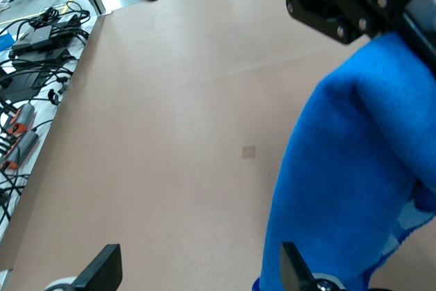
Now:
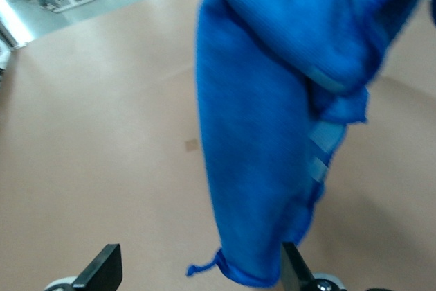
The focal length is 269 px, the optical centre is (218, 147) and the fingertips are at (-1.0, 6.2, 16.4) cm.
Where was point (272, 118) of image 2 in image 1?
[362, 208]
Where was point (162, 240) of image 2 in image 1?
[201, 244]
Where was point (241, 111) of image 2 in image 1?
[328, 192]
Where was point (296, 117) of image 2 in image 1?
[392, 215]
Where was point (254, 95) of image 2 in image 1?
[350, 181]
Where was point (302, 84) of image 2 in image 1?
[411, 184]
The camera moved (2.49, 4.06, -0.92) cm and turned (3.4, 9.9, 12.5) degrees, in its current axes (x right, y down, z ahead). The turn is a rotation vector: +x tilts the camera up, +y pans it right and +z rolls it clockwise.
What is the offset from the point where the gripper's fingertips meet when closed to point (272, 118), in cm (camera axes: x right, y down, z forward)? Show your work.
Match in image 1: (362, 208)
Lens distortion: small
With the camera's turn undone = (362, 208) rotated by (-3.4, -9.9, -12.5) degrees = (319, 194)
Disparity in y = 194 - 118 = 76 px
Pixels from centre = 194 - 147 = 47 px
Depth = (focal length * move down - pixels from centre * move ahead) / disparity = (269 * 4.06 - 47 * (-0.92)) / 76 = (1092.14 - (-43.24)) / 76 = 1135.38 / 76 = 14.9 cm
Right of the camera = (x - centre x) * depth / focal length = (272 - 218) * 14.9 / 269 = 3.0 cm
Down from the camera = (y - centre y) * depth / focal length = (118 - 147) * 14.9 / 269 = -1.6 cm
Offset = (right, down, depth) - fingertips = (3.0, -1.6, 14.9) - (-1.0, 6.2, 16.4) = (4.0, -7.8, -1.5) cm
Is that point where the fingertips would close? no
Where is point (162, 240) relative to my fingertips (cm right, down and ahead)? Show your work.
Match in image 1: (201, 244)
Lens distortion: small
With the camera's turn undone = (201, 244) rotated by (-3.4, -9.9, -12.5) degrees = (177, 271)
Disparity in y = 271 - 240 = 31 px
Pixels from centre = 271 - 147 = 124 px
Depth = (focal length * move down - pixels from centre * move ahead) / disparity = (269 * 4.06 - 124 * (-0.92)) / 31 = (1092.14 - (-114.08)) / 31 = 1206.22 / 31 = 38.9 cm
Right of the camera: about -8.2 cm
Down from the camera: about 13.6 cm
Offset = (right, down, depth) - fingertips = (-8.2, 13.6, 38.9) - (-1.0, 6.2, 16.4) = (-7.2, 7.4, 22.5) cm
Is that point where the fingertips would close? no
